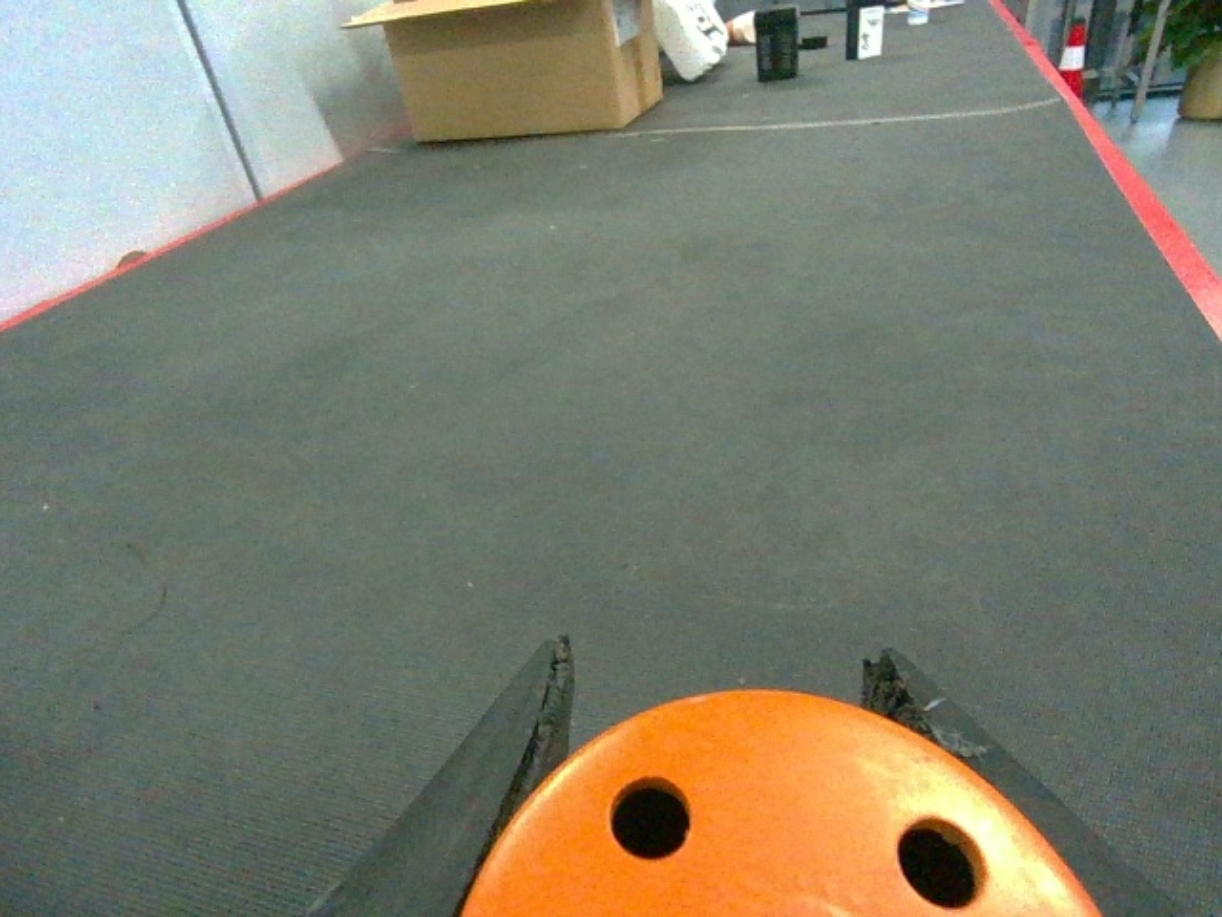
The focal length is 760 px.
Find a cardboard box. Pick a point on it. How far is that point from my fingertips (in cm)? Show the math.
Where the fingertips would meet: at (690, 646), depth ≈ 10.1 cm
Cardboard box: at (447, 42), depth ≈ 140.9 cm
Ahead = object depth − fingertip depth = 140.9 − 10.1 = 130.8 cm
Right of the fingertips ≈ -33.5 cm
Down from the fingertips ≈ -82.7 cm
Total distance = √(ahead² + right² + down²) = √(130.8² + (-33.5)² + (-82.7)²) = 158.3 cm
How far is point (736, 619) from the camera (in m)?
0.39
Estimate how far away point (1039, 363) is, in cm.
56.2
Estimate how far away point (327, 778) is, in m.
0.34
